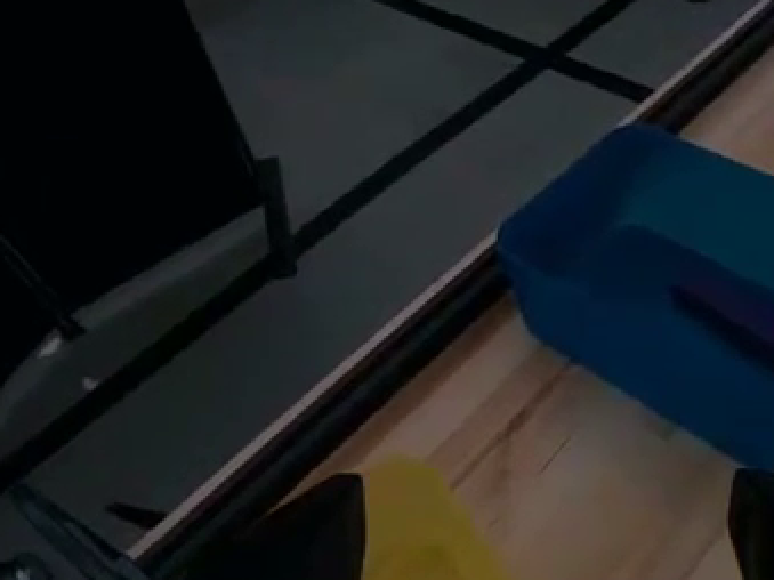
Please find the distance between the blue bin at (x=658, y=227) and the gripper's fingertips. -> 374 mm, roughly.
